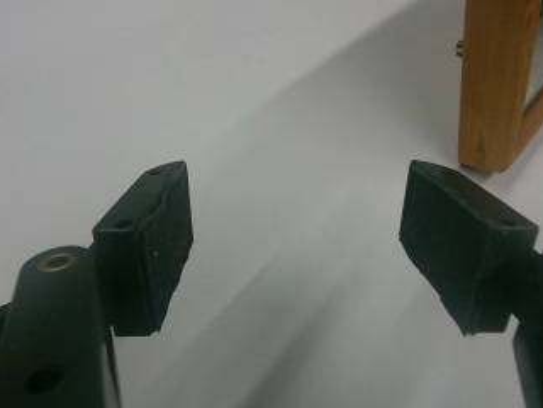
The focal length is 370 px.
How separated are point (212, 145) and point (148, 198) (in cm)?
9.1

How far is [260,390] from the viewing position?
0.113m

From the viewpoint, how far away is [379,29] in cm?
24.0

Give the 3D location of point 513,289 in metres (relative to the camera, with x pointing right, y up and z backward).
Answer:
(0.051, -0.018, -0.077)

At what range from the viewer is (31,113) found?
0.175 m

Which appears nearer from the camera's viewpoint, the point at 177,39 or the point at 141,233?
the point at 141,233

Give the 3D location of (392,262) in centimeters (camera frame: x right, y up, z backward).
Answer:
(4.7, -2.3, -14.2)

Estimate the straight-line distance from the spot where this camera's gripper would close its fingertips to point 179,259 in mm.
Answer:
37

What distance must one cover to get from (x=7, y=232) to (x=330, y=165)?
0.133m

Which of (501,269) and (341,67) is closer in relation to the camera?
(501,269)

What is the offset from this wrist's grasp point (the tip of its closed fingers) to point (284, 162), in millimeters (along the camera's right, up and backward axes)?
(0, 14, -61)

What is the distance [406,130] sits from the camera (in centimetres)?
18.7

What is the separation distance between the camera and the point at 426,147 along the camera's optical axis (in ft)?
0.593

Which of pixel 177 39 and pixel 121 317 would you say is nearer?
pixel 121 317

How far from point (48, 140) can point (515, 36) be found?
194mm

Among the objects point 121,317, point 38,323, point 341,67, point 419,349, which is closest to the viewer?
point 38,323

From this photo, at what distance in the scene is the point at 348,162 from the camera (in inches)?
6.74

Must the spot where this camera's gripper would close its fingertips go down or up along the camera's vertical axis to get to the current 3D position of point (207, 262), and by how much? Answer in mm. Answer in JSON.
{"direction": "down", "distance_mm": 26}

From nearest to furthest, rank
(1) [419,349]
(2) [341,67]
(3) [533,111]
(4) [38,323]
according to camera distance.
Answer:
(4) [38,323] < (1) [419,349] < (3) [533,111] < (2) [341,67]

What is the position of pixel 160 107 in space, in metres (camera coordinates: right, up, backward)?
(-0.055, 0.047, -0.182)

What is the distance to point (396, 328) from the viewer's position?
5.01 inches

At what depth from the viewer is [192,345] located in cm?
12.0

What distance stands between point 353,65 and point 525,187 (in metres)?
0.111

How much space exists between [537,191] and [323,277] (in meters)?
0.114

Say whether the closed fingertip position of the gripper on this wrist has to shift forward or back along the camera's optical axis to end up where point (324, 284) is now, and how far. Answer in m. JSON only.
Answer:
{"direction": "forward", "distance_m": 0.027}

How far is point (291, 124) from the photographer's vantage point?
183mm
